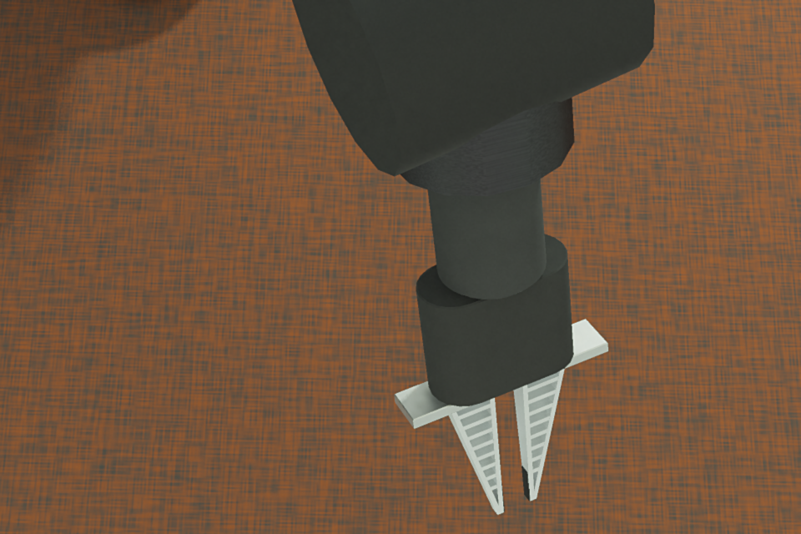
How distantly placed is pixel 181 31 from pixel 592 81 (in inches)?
18.64

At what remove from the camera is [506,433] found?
1048 millimetres

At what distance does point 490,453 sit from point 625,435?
0.583ft

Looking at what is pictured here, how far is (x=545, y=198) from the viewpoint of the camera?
1113mm

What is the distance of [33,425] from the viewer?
1.045 metres

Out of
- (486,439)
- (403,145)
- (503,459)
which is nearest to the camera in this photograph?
(403,145)

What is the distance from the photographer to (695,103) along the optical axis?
114.3 cm

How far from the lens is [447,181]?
75.7 cm

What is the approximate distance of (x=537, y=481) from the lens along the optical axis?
92.2cm

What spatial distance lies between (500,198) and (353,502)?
0.307m

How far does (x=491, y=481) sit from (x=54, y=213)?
35.0 centimetres

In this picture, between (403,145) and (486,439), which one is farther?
(486,439)

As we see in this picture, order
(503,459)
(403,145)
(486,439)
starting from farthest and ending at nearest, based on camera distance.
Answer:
(503,459)
(486,439)
(403,145)

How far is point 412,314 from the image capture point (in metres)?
1.079

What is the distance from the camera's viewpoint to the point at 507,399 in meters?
1.057

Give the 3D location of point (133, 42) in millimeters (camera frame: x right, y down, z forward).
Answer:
(-171, -143, 1154)

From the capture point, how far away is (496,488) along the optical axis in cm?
91.4

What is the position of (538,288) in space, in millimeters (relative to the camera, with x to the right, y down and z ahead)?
(63, 10, 828)

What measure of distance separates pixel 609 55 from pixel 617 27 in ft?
0.049

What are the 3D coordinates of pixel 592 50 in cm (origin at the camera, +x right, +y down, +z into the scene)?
(7.7, -8.7, 72.3)

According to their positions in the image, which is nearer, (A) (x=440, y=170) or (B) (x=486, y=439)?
(A) (x=440, y=170)

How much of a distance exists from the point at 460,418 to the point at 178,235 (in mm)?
295
